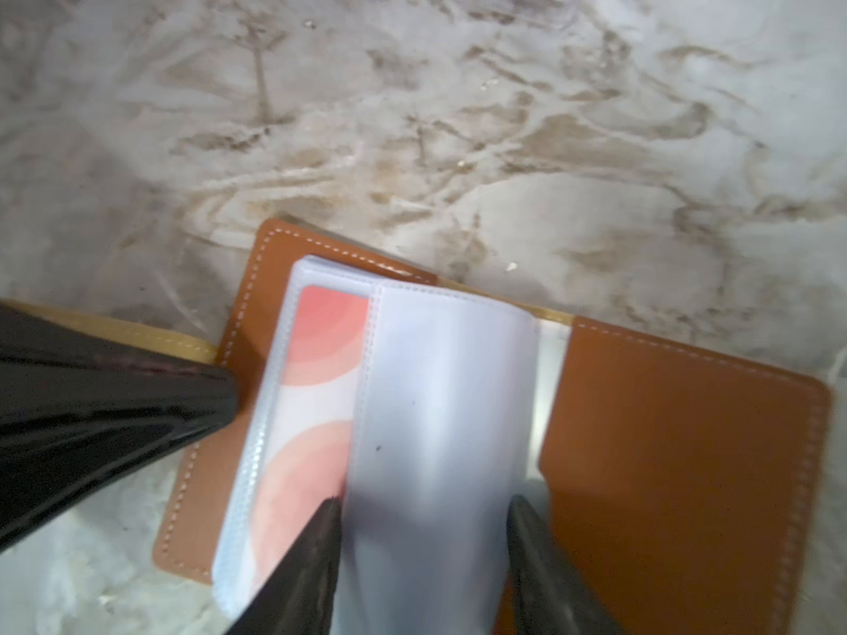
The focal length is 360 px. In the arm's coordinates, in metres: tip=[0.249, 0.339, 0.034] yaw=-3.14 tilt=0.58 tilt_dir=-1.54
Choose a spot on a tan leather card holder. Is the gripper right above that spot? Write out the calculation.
Tan leather card holder: pixel (681, 464)
Spot straight below the gripper: (420, 517)
Error right in the picture ~ 0.066 m
Error up in the picture ~ 0.014 m
Picture right, in the arm's axes = (cos(yaw), sin(yaw)) = (cos(-3.14), sin(-3.14)) = (-1.000, -0.002)
Picture up, in the arm's axes = (-sin(yaw), cos(yaw)) = (0.002, -1.000)
Move = error right * picture right + error up * picture up = 0.066 * (-1.000, -0.002) + 0.014 * (0.002, -1.000) = (-0.066, -0.014) m
New position = tip + move = (0.249, 0.339) + (-0.066, -0.014) = (0.183, 0.325) m
Length of the move = sqrt((-0.066)**2 + (-0.014)**2) = 0.067 m
Lined up (within 0.02 m)? 0.067 >= 0.02, so no
